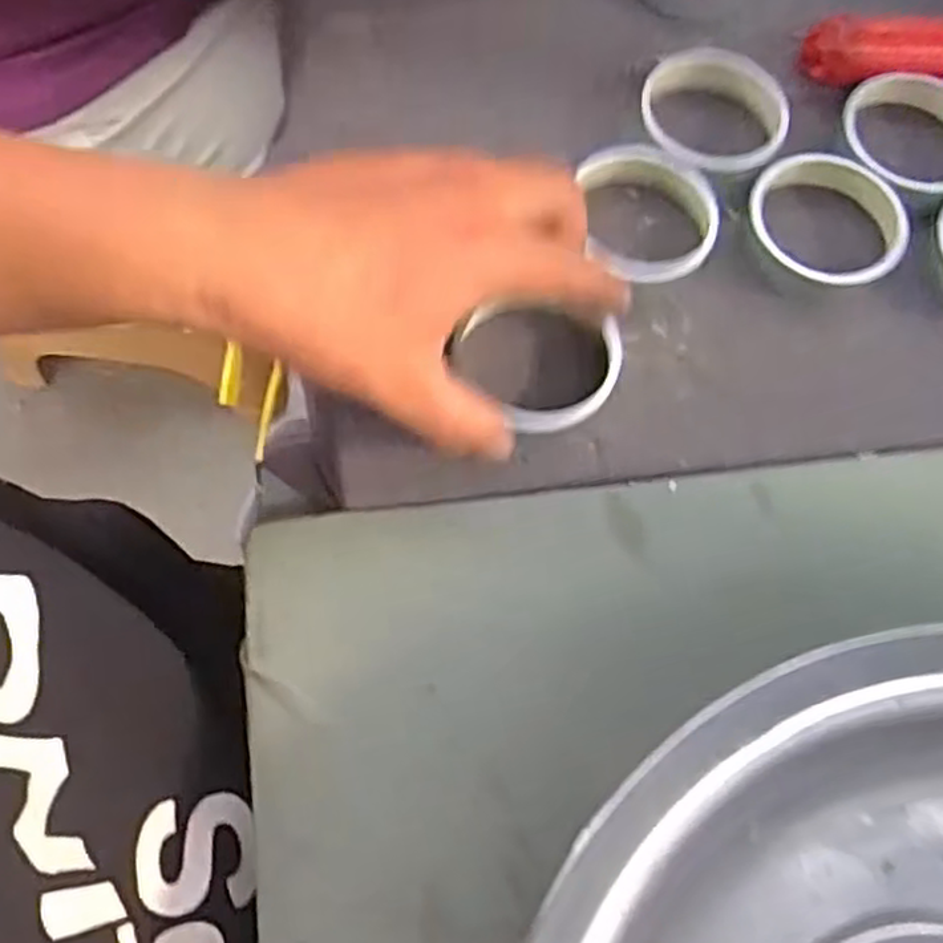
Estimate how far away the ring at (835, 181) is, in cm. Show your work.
Opposite edges: (749, 220), (909, 220)
True size ≈ 6.8 cm
Size in pixels = 909 - 749 = 160 px
Focal length ≈ 880 px
Distance from the camera = focal length · true size / size in pixels = 880 · 6.8 / 160 = 37.4 cm
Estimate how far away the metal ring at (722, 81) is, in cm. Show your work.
Opposite edges: (640, 110), (789, 110)
True size ≈ 6.6 cm
Size in pixels = 789 - 640 = 149 px
Distance from the camera = focal length · true size / size in pixels = 880 · 6.6 / 149 = 39.0 cm
